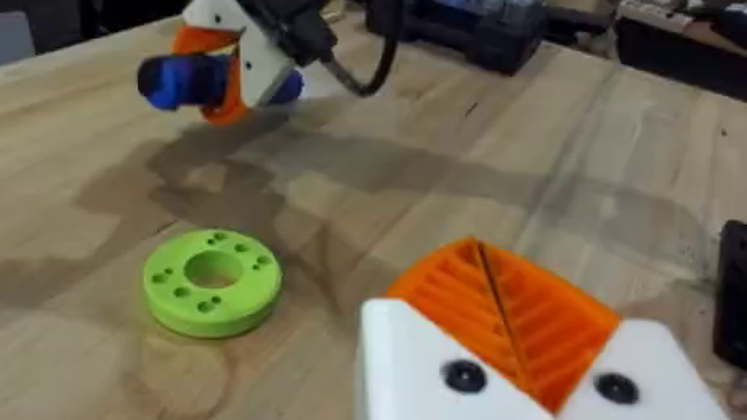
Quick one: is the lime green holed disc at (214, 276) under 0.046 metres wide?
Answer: No.
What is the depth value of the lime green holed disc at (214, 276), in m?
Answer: 0.399
